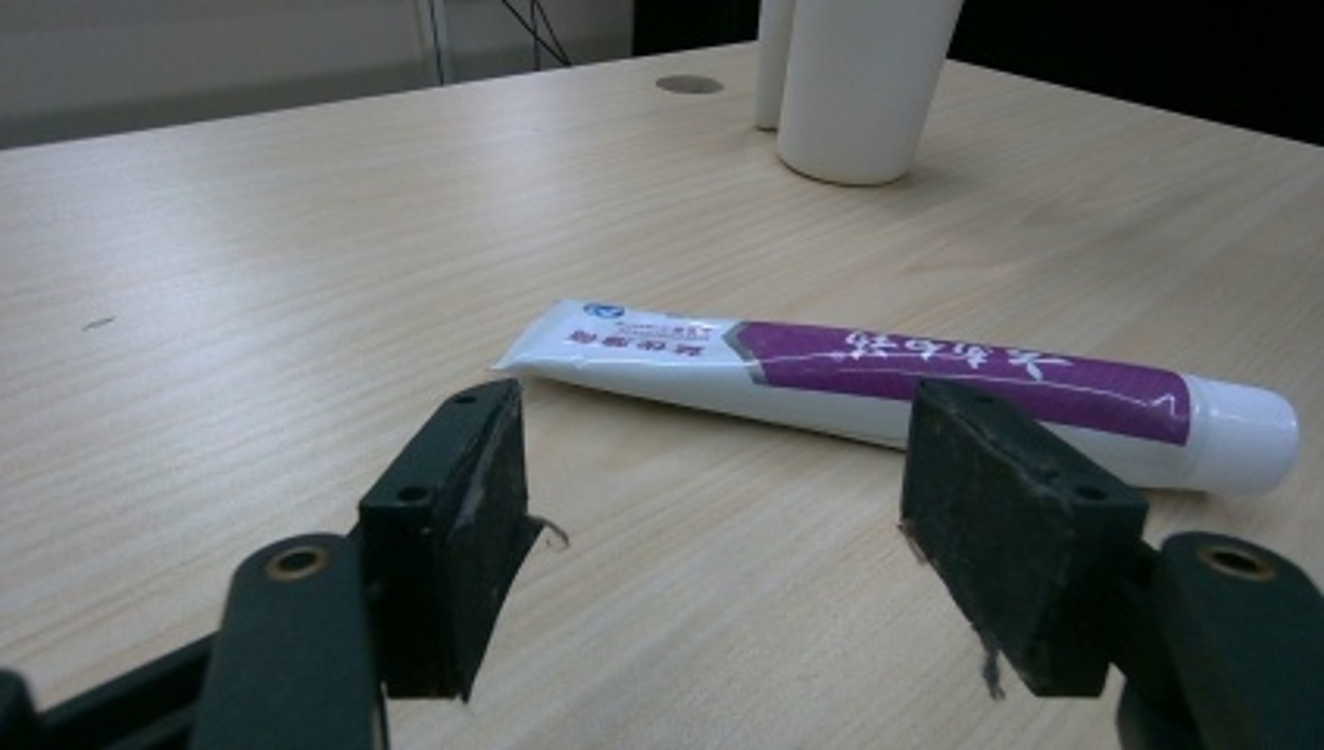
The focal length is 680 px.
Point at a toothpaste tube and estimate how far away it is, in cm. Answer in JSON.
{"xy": [1178, 429], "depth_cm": 15.7}
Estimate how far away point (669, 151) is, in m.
0.363
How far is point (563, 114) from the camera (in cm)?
40.9
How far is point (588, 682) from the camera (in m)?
0.130
